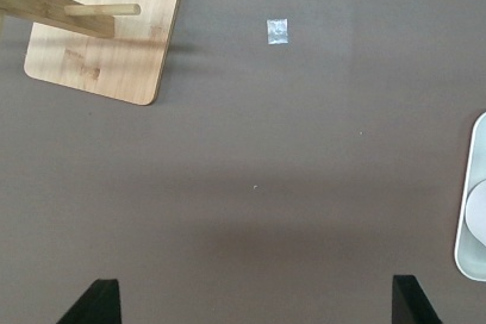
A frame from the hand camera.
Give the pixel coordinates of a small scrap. 279,31
